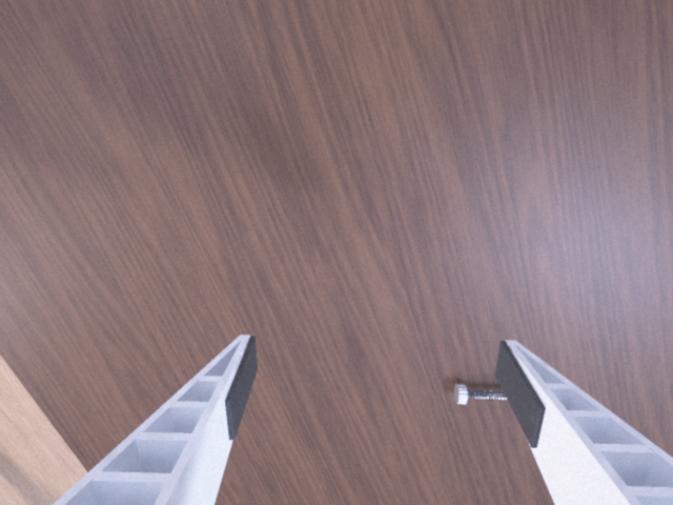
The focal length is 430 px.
Of the spot at (387, 57) and the bolt at (464, 394), which is a longer way from the camera?
The bolt at (464, 394).

How far back from the lens is the spot at (40, 323)? No need to be exact.
Approximately 0.26 m.

From this vantage point, how far off is the spot at (103, 31)? No need to be exact.
Approximately 0.20 m.

Let me check the distance from the bolt at (464, 394) to the spot at (207, 251). No need to be exact.
Approximately 0.17 m.

Tell me how far it is between the spot at (40, 323) and the spot at (572, 274). No need to be exact.
Approximately 0.31 m.

